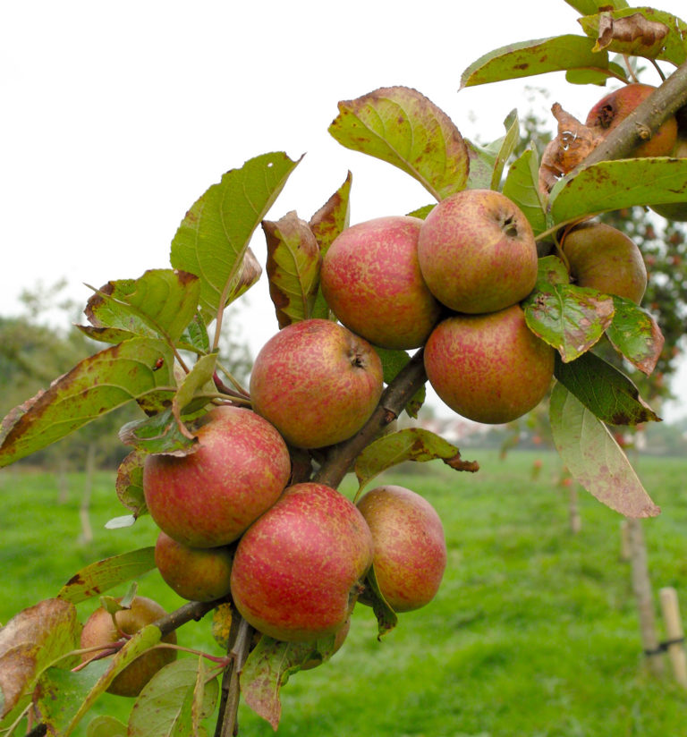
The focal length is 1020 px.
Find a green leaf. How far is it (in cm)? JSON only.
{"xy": [229, 230], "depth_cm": 46.9}
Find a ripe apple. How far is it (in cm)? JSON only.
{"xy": [301, 564], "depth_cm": 45.1}
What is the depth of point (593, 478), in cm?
49.5
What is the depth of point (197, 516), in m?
0.45
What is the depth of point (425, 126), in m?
0.49
